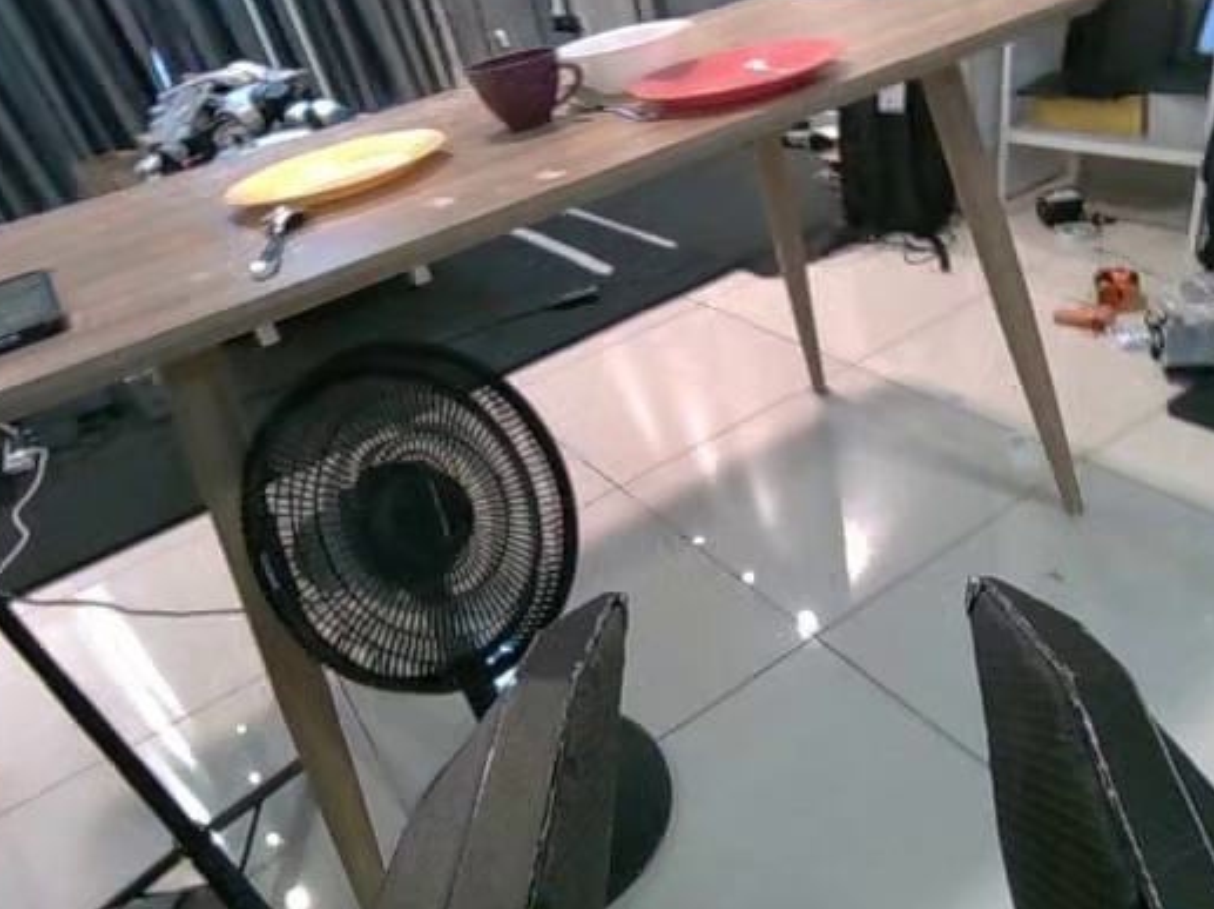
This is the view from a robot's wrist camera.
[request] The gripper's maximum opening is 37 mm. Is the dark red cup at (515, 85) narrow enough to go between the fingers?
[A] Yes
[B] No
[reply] [B]
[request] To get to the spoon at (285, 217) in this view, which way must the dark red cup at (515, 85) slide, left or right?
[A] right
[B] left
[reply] [B]
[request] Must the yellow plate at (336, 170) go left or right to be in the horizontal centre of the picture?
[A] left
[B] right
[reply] [B]
